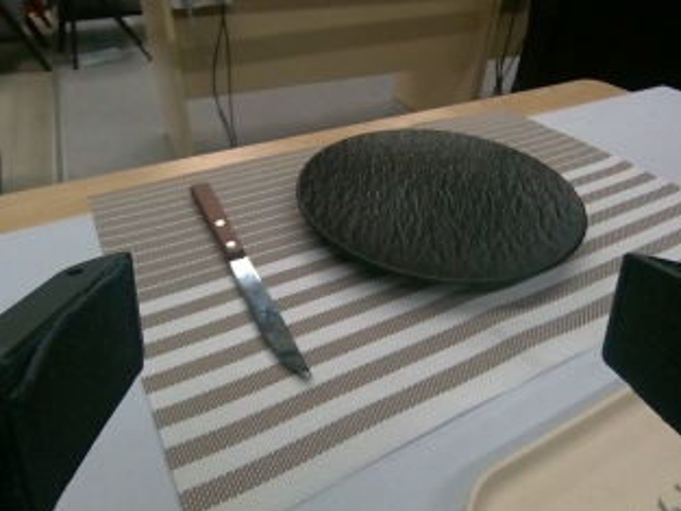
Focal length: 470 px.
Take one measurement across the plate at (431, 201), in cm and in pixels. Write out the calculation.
Actual span ≈ 20.2 cm
Opposite edges: (299, 177), (584, 234)
Apparent span = √((584 - 299)² + (234 - 177)²) = 291 px
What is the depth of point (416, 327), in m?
0.275
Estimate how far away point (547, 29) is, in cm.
137.6
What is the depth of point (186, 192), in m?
0.386
